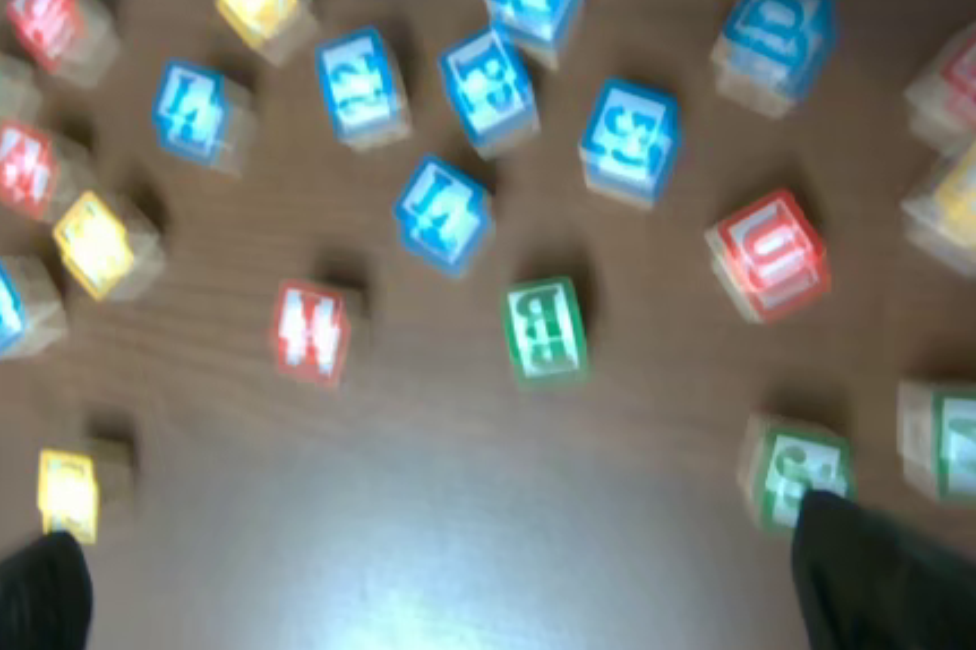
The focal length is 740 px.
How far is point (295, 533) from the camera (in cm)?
35.6
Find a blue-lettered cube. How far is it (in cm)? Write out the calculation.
Pixel: (777, 37)
Endpoints: (728, 19), (821, 65)
Apparent size = √((821 - 728)² + (65 - 19)²) = 104 px
Real size ≈ 3.9 cm
Depth = focal length · real size / apparent size = 740 · 3.9 / 104 = 27.8 cm
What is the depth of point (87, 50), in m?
0.370
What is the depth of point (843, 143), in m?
0.298
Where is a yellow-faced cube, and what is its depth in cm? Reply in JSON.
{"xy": [69, 494], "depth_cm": 35.0}
